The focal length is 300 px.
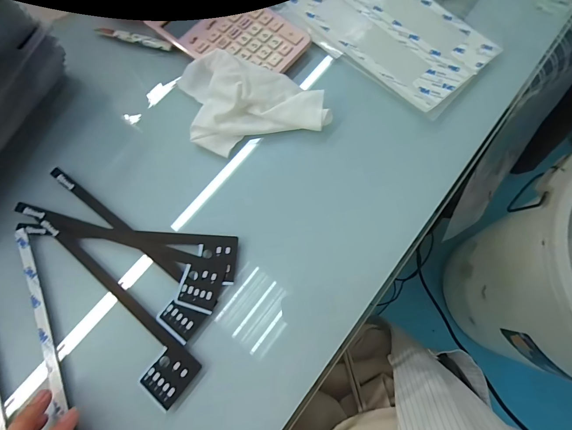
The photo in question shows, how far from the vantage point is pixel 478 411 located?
0.848 ft

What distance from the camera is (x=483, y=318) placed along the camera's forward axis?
73.8 centimetres

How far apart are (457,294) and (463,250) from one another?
130mm

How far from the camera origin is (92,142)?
1.277 ft

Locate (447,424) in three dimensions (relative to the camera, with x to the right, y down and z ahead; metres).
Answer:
(0.138, 0.178, 0.254)

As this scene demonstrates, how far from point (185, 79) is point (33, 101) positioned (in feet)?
0.52

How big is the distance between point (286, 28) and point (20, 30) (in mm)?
263

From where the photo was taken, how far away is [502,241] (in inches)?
26.84

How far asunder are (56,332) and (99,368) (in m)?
0.05

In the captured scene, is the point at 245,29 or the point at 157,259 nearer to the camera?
the point at 157,259

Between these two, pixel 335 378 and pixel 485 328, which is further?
pixel 485 328

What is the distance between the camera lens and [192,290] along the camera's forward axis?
0.27 metres

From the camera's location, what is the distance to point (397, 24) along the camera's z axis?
1.164ft

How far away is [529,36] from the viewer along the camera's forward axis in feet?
1.12

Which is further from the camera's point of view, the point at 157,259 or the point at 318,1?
the point at 318,1

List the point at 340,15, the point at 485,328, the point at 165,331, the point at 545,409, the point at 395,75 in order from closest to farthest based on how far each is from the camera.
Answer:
the point at 165,331 → the point at 395,75 → the point at 340,15 → the point at 545,409 → the point at 485,328

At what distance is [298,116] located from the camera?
312mm

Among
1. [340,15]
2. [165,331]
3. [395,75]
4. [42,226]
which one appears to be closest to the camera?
[165,331]

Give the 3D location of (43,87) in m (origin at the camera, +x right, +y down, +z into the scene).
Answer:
(-0.262, -0.137, 0.321)

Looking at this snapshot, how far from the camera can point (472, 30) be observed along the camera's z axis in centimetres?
34.4

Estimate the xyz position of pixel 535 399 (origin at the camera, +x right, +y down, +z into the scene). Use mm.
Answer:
(484, 357, 577)

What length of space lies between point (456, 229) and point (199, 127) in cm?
48.5

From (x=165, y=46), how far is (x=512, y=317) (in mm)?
812
